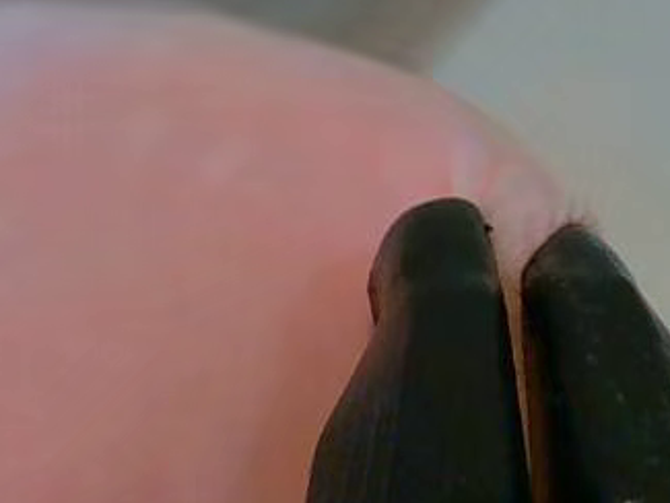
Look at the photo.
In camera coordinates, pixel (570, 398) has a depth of 64 mm.
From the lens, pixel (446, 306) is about 73 mm away.
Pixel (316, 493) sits 65 mm from the camera.
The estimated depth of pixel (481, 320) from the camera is 71 mm.
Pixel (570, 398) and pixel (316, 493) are 20 mm apart.
